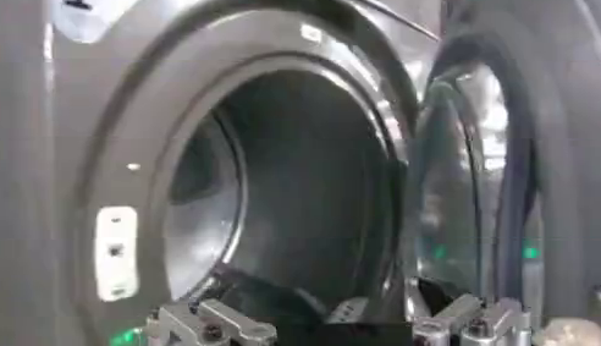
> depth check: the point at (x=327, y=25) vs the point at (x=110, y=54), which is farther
The point at (x=327, y=25)
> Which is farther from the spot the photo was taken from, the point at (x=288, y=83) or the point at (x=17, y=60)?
The point at (x=288, y=83)
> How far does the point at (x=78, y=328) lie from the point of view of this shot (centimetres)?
35.5 cm
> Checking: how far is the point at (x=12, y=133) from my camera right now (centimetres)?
32.9 cm
